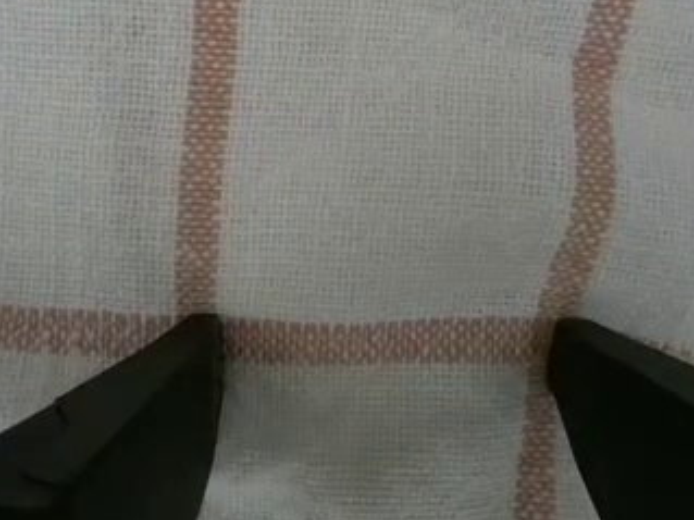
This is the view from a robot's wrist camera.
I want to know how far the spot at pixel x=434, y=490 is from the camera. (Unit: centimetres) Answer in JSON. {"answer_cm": 11}
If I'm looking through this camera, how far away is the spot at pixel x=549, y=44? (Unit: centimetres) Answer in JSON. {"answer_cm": 10}
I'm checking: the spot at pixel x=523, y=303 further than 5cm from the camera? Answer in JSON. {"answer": true}
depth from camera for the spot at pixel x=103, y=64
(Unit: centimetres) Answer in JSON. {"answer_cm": 10}
